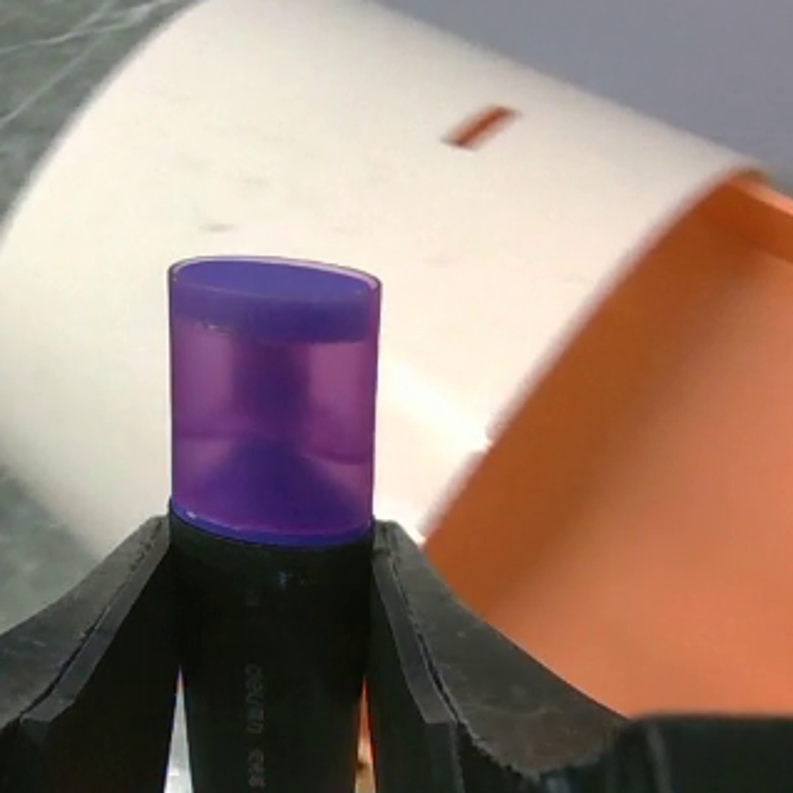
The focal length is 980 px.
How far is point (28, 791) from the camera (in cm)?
6.1
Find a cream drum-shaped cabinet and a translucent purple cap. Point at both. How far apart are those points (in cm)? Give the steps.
Cream drum-shaped cabinet: pixel (242, 177), depth: about 26.7 cm
Translucent purple cap: pixel (277, 413), depth: about 11.8 cm
Difference in the image plane: about 6.7 cm
Depth difference = 26.7 - 11.8 = 14.9 cm
Total distance = sqrt(difference in the image plane^2 + depth difference^2) = sqrt(6.7^2 + 14.9^2) = 16.3 cm
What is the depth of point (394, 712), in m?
0.078
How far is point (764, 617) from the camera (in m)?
0.258
